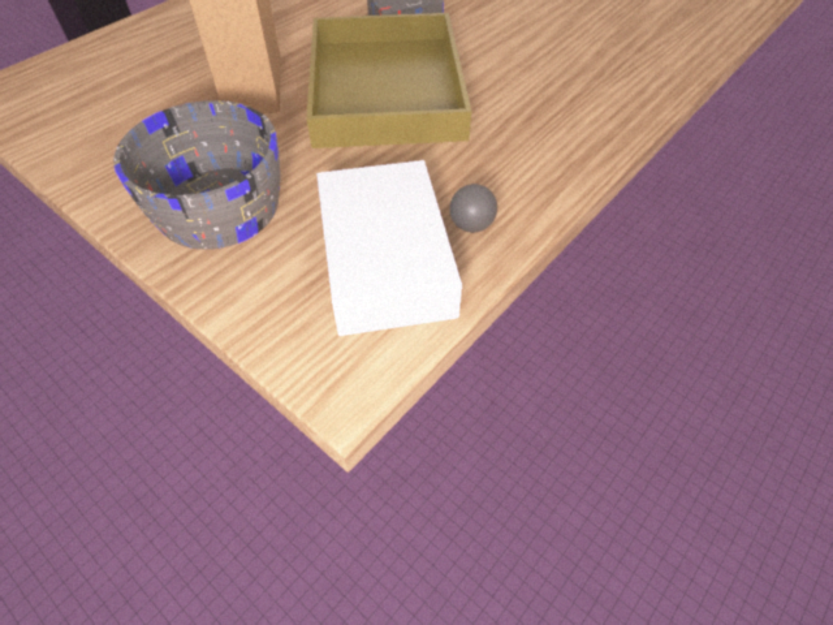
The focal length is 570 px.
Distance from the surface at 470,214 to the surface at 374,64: 30.4 cm
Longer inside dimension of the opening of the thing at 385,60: 19.7 cm
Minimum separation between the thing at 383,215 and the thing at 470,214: 1.5 cm
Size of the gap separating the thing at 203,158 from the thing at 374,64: 5.3 cm
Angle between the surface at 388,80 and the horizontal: 0 degrees
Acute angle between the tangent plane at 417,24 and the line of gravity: 0 degrees
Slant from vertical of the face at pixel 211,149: 12 degrees
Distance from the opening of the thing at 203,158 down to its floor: 6.6 cm
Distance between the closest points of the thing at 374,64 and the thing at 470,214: 10.5 cm
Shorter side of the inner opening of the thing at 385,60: 15.4 cm
